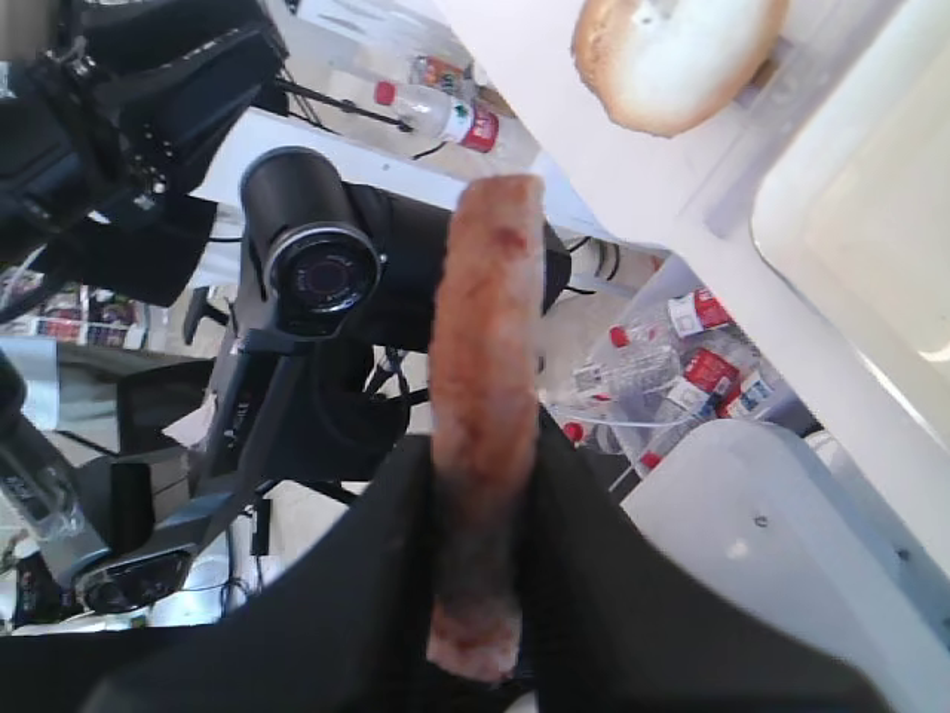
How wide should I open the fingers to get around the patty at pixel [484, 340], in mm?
roughly 15 mm
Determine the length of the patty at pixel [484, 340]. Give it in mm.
roughly 80 mm
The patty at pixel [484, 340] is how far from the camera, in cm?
roughly 10.1 cm
